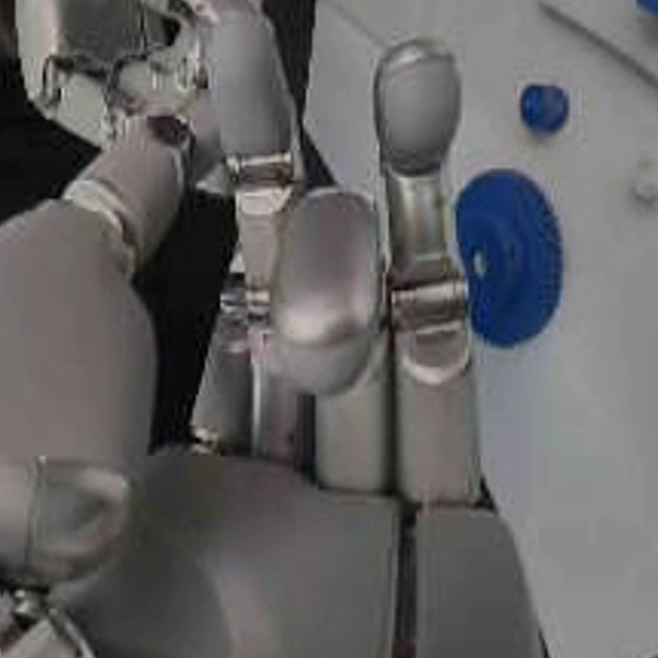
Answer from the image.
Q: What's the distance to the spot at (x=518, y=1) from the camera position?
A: about 14.4 cm
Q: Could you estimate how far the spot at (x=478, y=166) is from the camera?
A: about 19.1 cm
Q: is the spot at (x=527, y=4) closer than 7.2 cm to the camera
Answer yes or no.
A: no
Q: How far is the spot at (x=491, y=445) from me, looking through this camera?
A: about 21.3 cm
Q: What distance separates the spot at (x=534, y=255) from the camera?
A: about 15.8 cm
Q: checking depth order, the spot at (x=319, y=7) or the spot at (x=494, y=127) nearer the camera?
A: the spot at (x=494, y=127)
